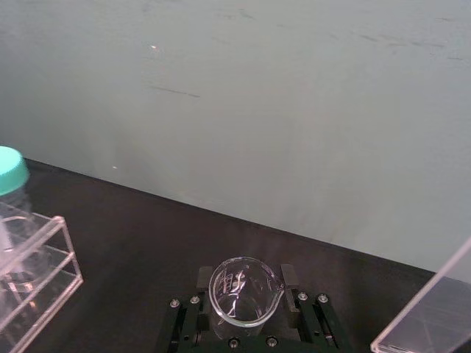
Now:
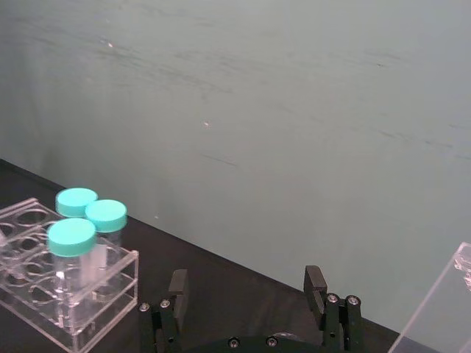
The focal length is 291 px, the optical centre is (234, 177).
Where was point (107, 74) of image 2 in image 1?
out of view
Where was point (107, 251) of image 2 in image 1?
[8, 224]
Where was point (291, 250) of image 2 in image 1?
[267, 184]
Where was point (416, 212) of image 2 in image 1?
[398, 129]
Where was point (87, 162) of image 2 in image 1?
[16, 112]
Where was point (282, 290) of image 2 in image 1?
[267, 234]
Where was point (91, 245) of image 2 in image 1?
out of view
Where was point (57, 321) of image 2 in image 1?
out of view
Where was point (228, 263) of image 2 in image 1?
[198, 211]
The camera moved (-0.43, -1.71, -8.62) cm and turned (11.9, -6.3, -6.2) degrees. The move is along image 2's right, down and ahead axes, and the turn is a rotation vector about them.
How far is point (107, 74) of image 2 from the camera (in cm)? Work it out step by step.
Same point in image 1: out of view, so can't triangulate
Depth by eye ≈ 81.2 cm
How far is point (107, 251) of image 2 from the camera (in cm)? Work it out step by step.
Same point in image 1: (8, 224)
Lens distortion: small
With the camera's turn undone = (8, 224) rotated by (-11.9, 6.3, 6.2) degrees = (40, 260)
Parallax in x = 40 − 107 = -67 px
Pixels from centre = 40 − 234 = -194 px
Depth = (focal length × move right − pixels from centre × move ahead) / parallax = (291 × (-0.43) − (-194) × (-8.62)) / (-67) = (-125.13 − 1672.28) / (-67) = -1797.41 / (-67) = 26.8 cm
